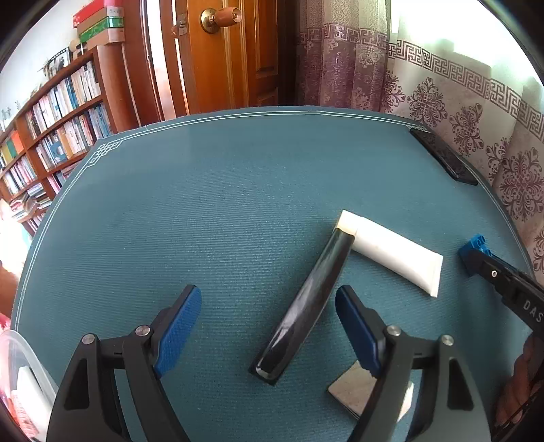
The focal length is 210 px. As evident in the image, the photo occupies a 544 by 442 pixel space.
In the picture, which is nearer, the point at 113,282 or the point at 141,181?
the point at 113,282

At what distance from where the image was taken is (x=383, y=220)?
0.17m

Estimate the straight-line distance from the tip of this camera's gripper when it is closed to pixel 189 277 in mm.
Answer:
55

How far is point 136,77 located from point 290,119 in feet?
3.34

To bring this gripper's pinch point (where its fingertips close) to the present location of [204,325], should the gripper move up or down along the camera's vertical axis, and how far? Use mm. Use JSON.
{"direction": "down", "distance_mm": 23}

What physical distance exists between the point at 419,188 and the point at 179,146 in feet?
1.05

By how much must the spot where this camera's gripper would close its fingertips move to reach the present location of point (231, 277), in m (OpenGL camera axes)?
(-0.025, 0.005, -0.008)

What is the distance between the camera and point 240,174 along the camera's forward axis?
20.8 centimetres

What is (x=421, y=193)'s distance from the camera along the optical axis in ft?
0.63

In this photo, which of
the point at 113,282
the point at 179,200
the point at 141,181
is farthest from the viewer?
the point at 141,181

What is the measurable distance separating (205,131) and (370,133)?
262 millimetres

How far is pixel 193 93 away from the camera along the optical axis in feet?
1.21

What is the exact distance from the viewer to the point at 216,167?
0.716 feet

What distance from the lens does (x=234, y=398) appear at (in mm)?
89

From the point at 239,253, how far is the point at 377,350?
0.365ft

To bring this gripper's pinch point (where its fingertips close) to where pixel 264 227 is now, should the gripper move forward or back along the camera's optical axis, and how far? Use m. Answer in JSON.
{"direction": "forward", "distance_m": 0.034}

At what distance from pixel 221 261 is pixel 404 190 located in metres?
0.20

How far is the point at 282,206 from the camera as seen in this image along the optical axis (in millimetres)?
178

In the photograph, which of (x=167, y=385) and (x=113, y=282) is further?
(x=113, y=282)

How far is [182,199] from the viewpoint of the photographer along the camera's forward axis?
0.19 metres

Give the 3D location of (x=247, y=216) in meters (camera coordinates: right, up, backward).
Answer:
(-0.018, 0.013, -0.171)

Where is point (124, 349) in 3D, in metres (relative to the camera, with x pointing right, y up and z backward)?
(-0.054, -0.044, -0.055)

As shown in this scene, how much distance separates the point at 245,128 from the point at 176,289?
0.816 ft

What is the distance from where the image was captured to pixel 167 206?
183 millimetres

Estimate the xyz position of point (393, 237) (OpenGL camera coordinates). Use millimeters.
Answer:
(89, -3, -130)

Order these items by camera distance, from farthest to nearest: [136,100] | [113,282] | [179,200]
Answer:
[136,100] > [179,200] > [113,282]
